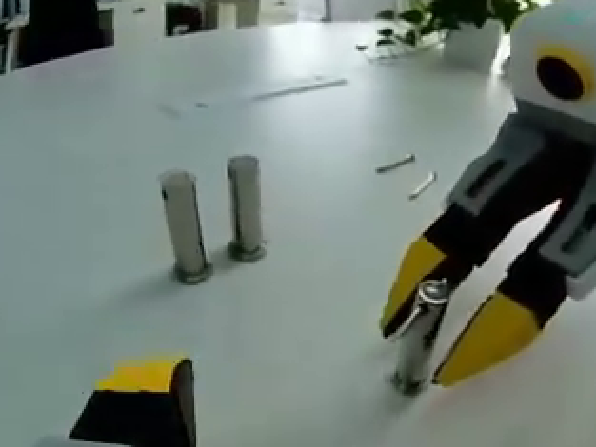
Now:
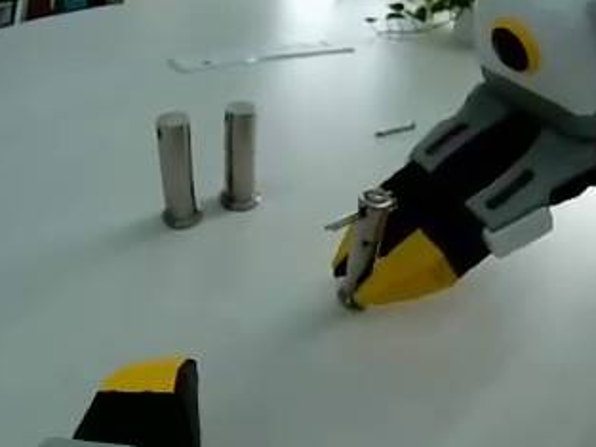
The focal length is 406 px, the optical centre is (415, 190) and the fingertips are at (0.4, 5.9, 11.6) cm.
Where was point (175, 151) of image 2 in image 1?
[182, 209]
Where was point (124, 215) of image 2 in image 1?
[133, 272]
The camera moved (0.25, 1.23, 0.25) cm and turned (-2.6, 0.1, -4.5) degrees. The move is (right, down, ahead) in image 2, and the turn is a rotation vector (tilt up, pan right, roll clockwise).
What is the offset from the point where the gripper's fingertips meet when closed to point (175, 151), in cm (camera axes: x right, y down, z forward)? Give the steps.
Match in image 1: (182, 209)
Lens distortion: too large to triangulate
Depth by eye ≈ 18.5 cm
Right of the camera ≈ -12.6 cm
Down from the camera ≈ -2.0 cm
Offset = (right, down, depth) - fingertips = (-12.6, -2.0, 18.5) - (0.4, 5.9, 11.6) = (-13.0, -7.9, 6.9) cm
Between the fingers? no
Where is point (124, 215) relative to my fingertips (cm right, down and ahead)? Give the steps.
Match in image 1: (133, 272)
Lens distortion: too large to triangulate
Depth by eye ≈ 20.1 cm
Right of the camera ≈ -17.8 cm
Down from the camera ≈ 1.5 cm
Offset = (right, down, depth) - fingertips = (-17.8, 1.5, 20.1) - (0.4, 5.9, 11.6) = (-18.2, -4.4, 8.5) cm
Between the fingers? no
